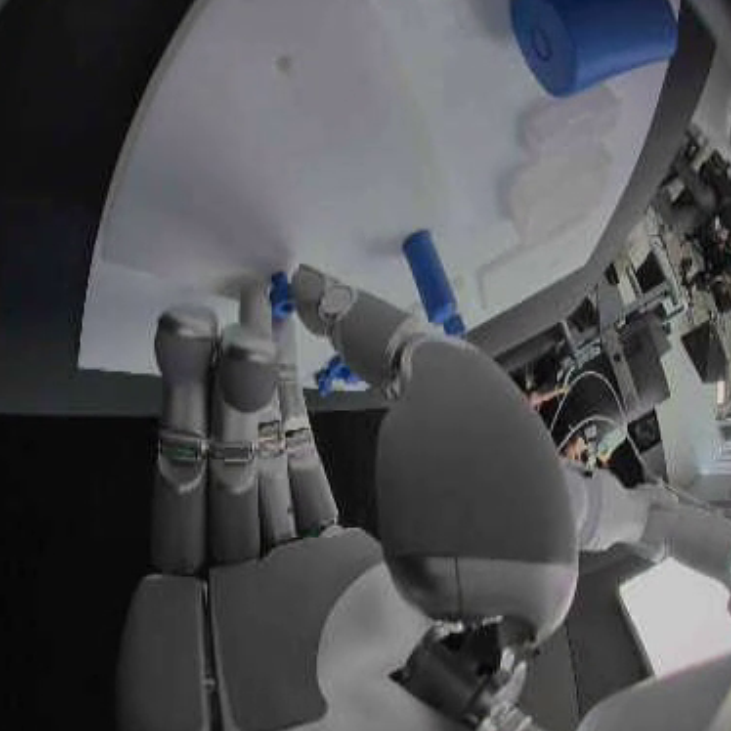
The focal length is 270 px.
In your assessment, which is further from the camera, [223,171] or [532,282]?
[532,282]

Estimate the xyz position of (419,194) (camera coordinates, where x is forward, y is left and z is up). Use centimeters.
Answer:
(12.4, -2.8, 7.0)

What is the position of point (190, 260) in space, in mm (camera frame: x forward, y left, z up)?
(98, 77, 39)

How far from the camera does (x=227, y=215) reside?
0.090 metres

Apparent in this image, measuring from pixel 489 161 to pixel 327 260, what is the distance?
0.324ft

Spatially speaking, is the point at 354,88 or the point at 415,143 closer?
the point at 354,88

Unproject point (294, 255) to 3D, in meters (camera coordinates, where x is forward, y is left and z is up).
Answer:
(0.127, 0.036, 0.045)

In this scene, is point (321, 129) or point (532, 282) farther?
point (532, 282)

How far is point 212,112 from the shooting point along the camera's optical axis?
0.185 feet

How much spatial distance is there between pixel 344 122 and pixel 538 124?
0.103m

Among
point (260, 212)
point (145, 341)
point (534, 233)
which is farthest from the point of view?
point (534, 233)

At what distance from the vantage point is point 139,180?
0.059m

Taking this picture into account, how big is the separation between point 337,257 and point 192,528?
0.413 feet

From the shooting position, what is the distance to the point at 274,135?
0.073m

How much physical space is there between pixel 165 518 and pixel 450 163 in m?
0.165

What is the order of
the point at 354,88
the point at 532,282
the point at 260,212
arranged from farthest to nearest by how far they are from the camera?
the point at 532,282, the point at 260,212, the point at 354,88

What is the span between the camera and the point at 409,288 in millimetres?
203

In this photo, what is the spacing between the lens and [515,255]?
0.203 m

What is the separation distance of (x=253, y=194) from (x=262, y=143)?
19 mm

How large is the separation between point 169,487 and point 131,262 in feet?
0.259

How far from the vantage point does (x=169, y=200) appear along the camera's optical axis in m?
0.071

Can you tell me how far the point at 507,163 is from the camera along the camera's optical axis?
0.118 m

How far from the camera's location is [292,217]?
0.106 meters
